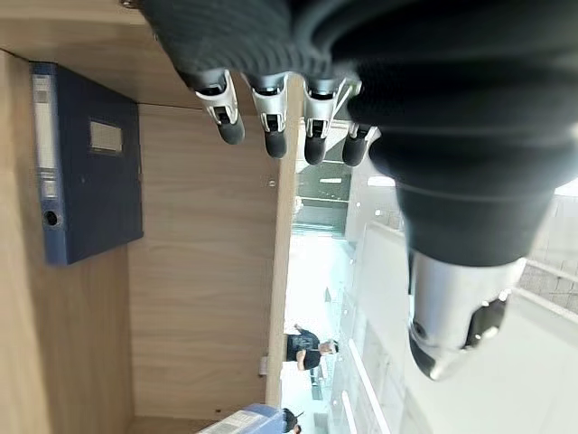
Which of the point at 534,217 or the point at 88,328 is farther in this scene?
the point at 88,328

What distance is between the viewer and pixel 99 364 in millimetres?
411

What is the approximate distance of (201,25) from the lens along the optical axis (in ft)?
0.21

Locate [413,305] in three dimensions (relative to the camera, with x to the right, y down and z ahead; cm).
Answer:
(3.4, 2.1, 8.1)

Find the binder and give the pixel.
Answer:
(86, 158)

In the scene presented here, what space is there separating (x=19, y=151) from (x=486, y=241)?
0.37 metres

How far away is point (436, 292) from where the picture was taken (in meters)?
0.07

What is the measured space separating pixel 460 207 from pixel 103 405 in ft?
1.81

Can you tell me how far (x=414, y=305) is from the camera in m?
0.08

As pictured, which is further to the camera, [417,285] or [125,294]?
[125,294]

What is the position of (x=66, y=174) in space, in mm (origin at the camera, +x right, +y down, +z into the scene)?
(-234, -61, 288)

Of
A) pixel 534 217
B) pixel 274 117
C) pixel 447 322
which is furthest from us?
pixel 274 117

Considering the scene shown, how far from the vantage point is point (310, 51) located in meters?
0.06

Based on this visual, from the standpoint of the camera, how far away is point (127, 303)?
0.47m

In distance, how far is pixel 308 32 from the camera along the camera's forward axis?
0.186ft

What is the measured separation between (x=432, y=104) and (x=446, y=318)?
5.2 cm

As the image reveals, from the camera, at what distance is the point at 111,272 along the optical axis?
16.53 inches
